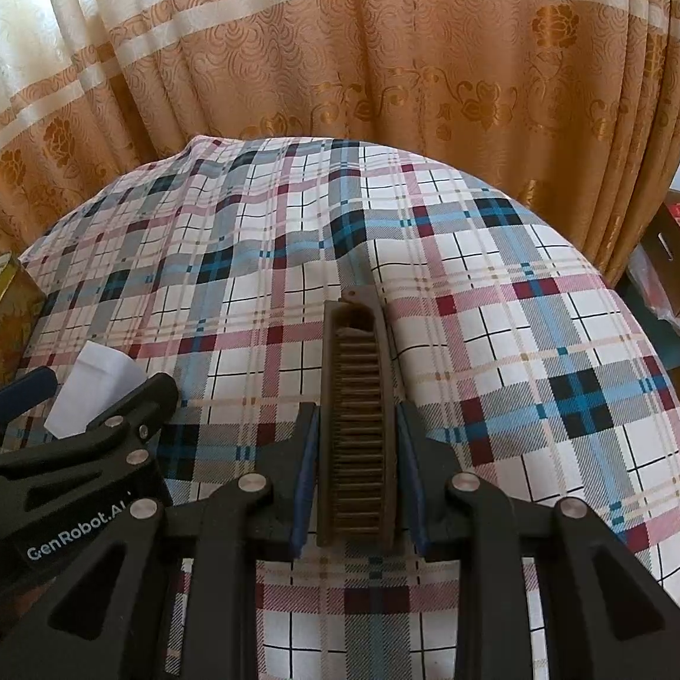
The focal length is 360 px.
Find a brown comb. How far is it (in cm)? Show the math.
Location: (357, 433)
Edge pixels: (319, 417), (395, 416)
Size in pixels = sqrt((395 - 319)**2 + (417 - 416)**2) = 76 px
True size ~ 2.4 cm
Distance = focal length * true size / size in pixels = 360 * 2.4 / 76 = 11.4 cm
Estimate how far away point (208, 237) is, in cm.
20.5
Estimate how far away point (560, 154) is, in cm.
50.1
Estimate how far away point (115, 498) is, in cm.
7.5
